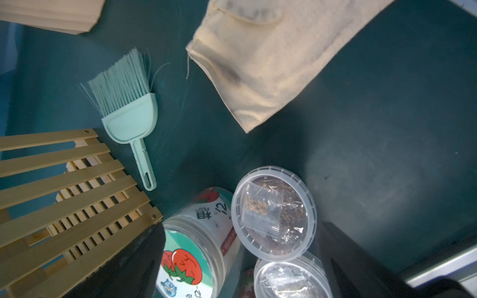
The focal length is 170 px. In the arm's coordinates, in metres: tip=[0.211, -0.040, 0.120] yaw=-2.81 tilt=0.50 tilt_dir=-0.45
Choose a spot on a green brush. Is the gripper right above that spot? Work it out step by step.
Green brush: at (120, 90)
Going straight down, the gripper lands at: (261, 196)
Error right in the picture ~ -0.253 m
Error up in the picture ~ 0.102 m
Picture right, in the arm's axes = (cos(yaw), sin(yaw)) = (cos(-2.81), sin(-2.81)) = (-0.946, -0.326)
Picture up, in the arm's axes = (-sin(yaw), cos(yaw)) = (0.326, -0.946)
Move = error right * picture right + error up * picture up = -0.253 * (-0.946, -0.326) + 0.102 * (0.326, -0.946) = (0.273, -0.014) m
Target = tip + move = (0.211, -0.040) + (0.273, -0.014) = (0.484, -0.054) m
Distance to move = sqrt(0.273**2 + (-0.014)**2) = 0.273 m
Lined up (within 0.02 m)? 0.273 >= 0.02, so no
